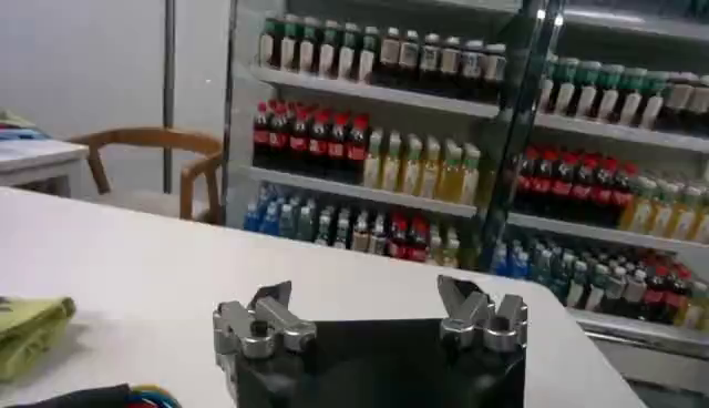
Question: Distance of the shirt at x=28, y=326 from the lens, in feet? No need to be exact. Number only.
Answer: 1

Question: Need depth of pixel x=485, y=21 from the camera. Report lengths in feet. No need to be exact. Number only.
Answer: 5

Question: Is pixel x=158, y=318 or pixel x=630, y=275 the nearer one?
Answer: pixel x=158, y=318

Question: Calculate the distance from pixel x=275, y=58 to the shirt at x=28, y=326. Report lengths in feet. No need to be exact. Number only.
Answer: 4

